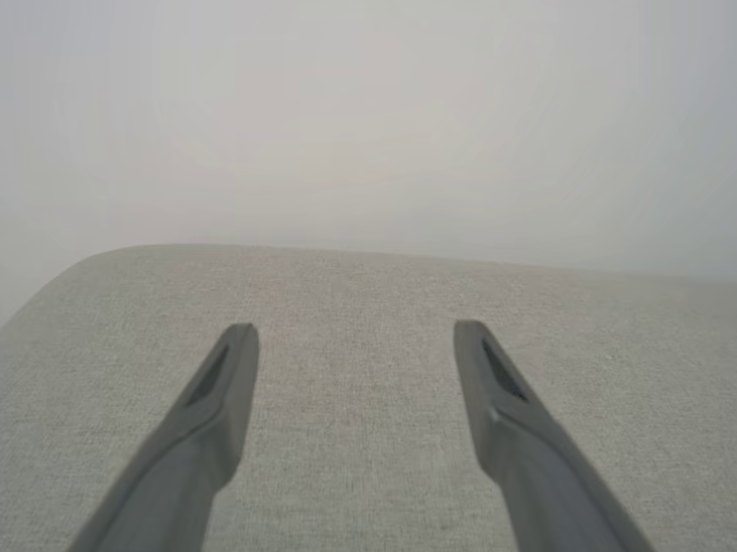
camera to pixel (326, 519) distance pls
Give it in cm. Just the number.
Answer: 24.6
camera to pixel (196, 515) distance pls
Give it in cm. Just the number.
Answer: 7.3
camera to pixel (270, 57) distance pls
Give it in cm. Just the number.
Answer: 58.3
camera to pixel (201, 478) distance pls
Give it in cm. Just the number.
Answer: 7.5
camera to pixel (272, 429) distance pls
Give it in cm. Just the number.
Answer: 29.0
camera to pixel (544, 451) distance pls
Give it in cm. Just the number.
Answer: 7.2
